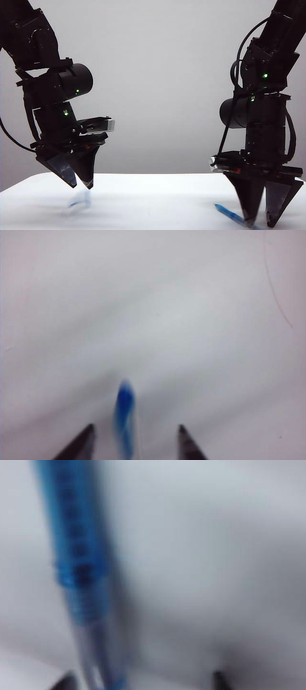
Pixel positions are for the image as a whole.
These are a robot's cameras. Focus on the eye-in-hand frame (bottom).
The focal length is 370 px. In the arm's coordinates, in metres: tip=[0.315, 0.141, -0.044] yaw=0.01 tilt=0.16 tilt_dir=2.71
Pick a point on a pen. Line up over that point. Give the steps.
Pen: pixel (67, 527)
Spot straight below the gripper: (154, 652)
Gap right in the image ≈ -0.016 m
Gap up in the image ≈ 0.042 m
Image right, in the arm's axes = (cos(yaw), sin(yaw)) = (cos(0.01), sin(0.01)) = (1.000, 0.010)
Image up, in the arm's axes = (-sin(yaw), cos(yaw)) = (-0.010, 1.000)
Move = gap right · image right + gap up · image up = -0.016 · (1.000, 0.010) + 0.042 · (-0.010, 1.000) = (-0.016, 0.042) m
Target = tip + move = (0.315, 0.141) + (-0.016, 0.042) = (0.299, 0.183) m
Length of the move = √((-0.016)² + 0.042²) = 0.045 m
Lined up before moving (within 0.02 m)? 0.045 ≥ 0.02, so no
